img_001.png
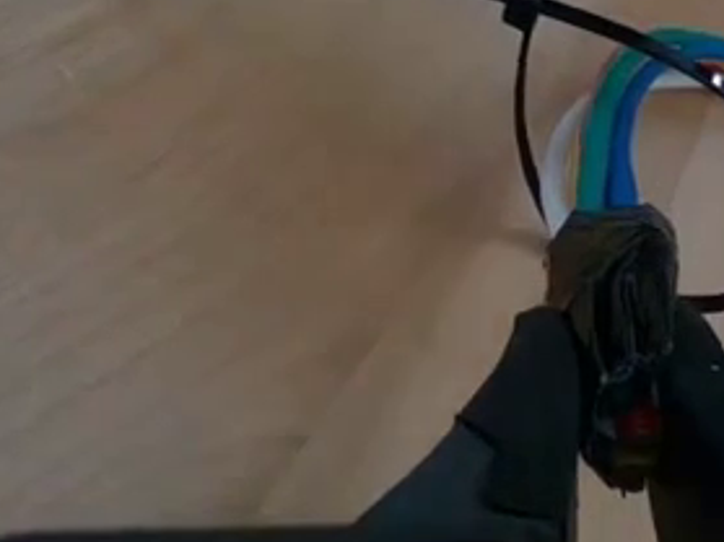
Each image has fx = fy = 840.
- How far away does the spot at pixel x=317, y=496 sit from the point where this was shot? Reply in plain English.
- The camera is 4.7 inches from the spot at pixel x=317, y=496.
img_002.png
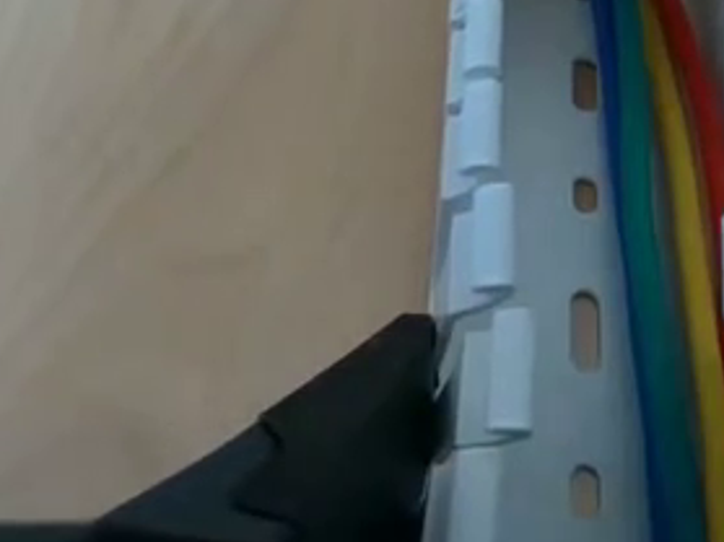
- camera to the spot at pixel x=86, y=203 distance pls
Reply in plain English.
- 6.0 inches.
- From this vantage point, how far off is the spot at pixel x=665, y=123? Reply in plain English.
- Around 5.0 inches.
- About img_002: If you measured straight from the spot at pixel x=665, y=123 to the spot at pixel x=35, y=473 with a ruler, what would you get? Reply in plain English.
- 4.2 inches or so.
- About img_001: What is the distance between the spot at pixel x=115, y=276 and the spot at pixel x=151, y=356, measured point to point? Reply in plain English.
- approx 0.5 inches
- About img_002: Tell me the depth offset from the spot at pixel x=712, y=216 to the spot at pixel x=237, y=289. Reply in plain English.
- 1.0 inches farther.
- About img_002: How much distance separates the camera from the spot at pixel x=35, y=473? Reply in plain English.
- I'd estimate 5.2 inches.
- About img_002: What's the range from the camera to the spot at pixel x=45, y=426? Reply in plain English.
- Approximately 5.3 inches.
